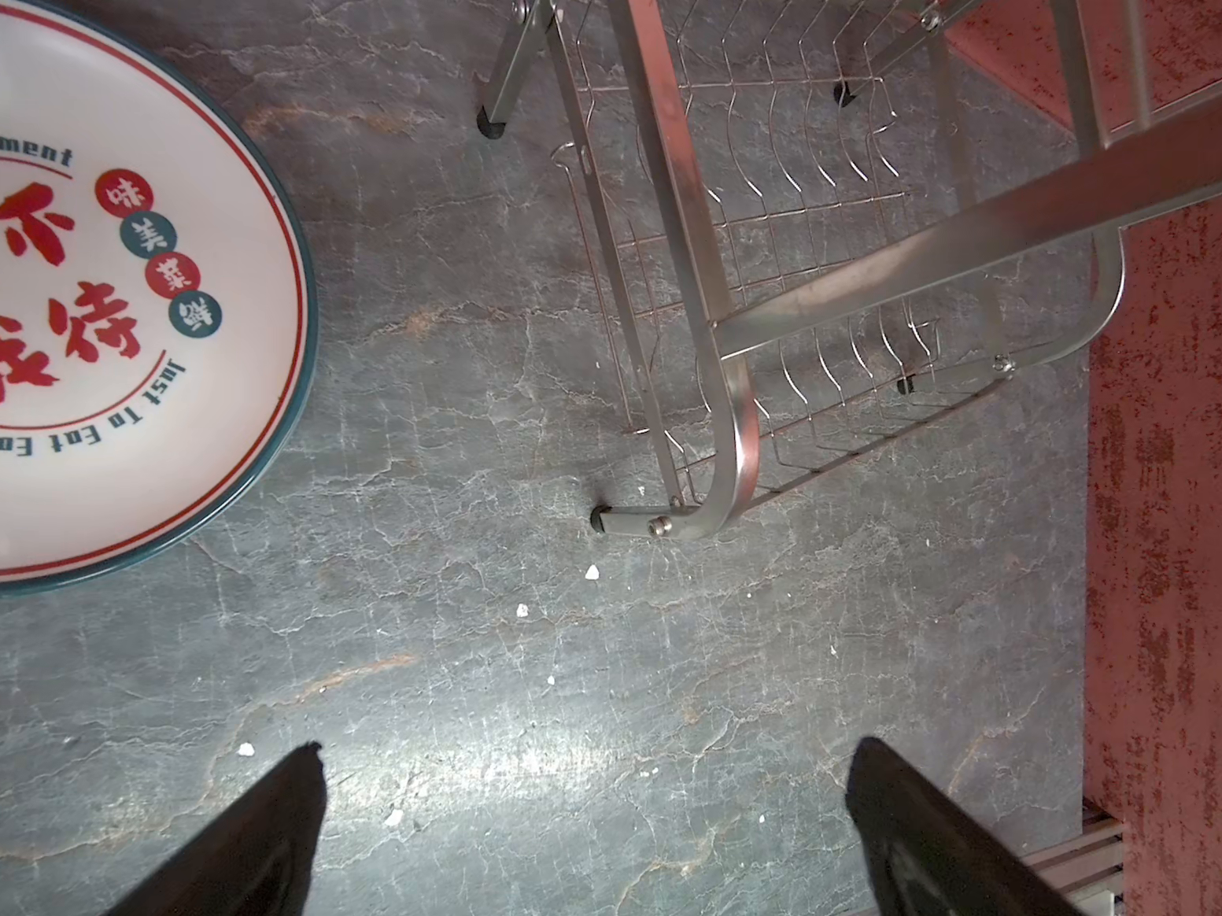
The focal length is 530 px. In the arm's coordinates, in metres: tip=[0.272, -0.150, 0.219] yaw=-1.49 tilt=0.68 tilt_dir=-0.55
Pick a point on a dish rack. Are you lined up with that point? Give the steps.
Dish rack: at (784, 247)
Spot straight below the gripper: (419, 595)
Offset right in the picture: about 0.264 m
Offset up in the picture: about 0.229 m
Picture right, in the arm's axes = (cos(yaw), sin(yaw)) = (cos(-1.49), sin(-1.49)) = (0.081, -0.997)
Picture up, in the arm's axes = (-sin(yaw), cos(yaw)) = (0.997, 0.081)
Move = offset right * picture right + offset up * picture up = 0.264 * (0.081, -0.997) + 0.229 * (0.997, 0.081) = (0.250, -0.245) m
Goal = tip + move = (0.272, -0.150) + (0.250, -0.245) = (0.522, -0.395) m
Length of the move = sqrt(0.250^2 + (-0.245)^2) = 0.350 m
Lined up (within 0.02 m)? 0.350 >= 0.02, so no
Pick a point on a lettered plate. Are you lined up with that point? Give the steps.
Lettered plate: at (76, 297)
Spot straight below the gripper: (419, 595)
Offset right in the picture: about -0.135 m
Offset up in the picture: about 0.121 m
Picture right, in the arm's axes = (cos(yaw), sin(yaw)) = (cos(-1.49), sin(-1.49)) = (0.081, -0.997)
Picture up, in the arm's axes = (-sin(yaw), cos(yaw)) = (0.997, 0.081)
Move = offset right * picture right + offset up * picture up = -0.135 * (0.081, -0.997) + 0.121 * (0.997, 0.081) = (0.110, 0.144) m
Goal = tip + move = (0.272, -0.150) + (0.110, 0.144) = (0.382, -0.006) m
Length of the move = sqrt(0.110^2 + 0.144^2) = 0.181 m
Lined up (within 0.02 m)? 0.181 >= 0.02, so no
